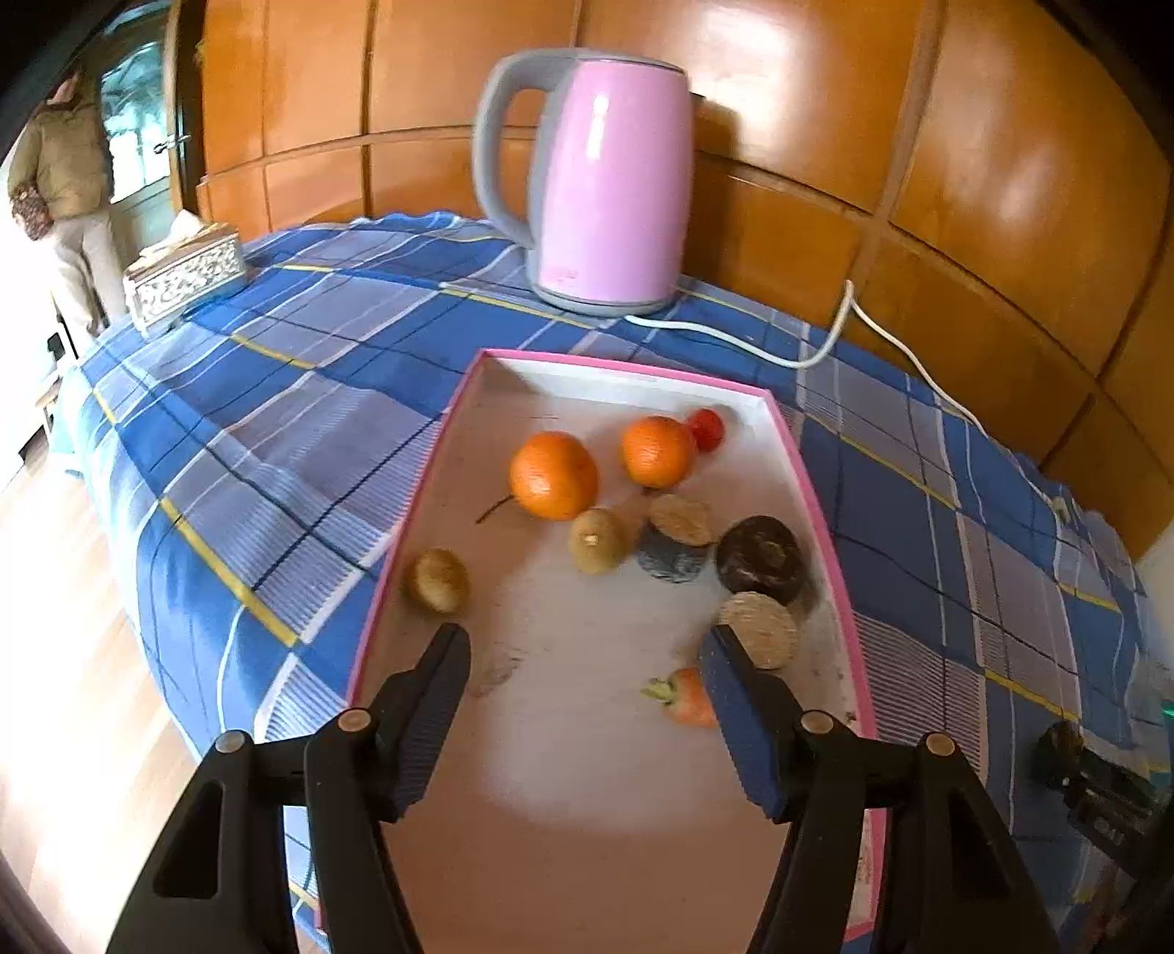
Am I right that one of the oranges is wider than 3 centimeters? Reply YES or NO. YES
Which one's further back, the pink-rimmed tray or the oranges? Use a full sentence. As for the pink-rimmed tray and the oranges, the farther away is the pink-rimmed tray.
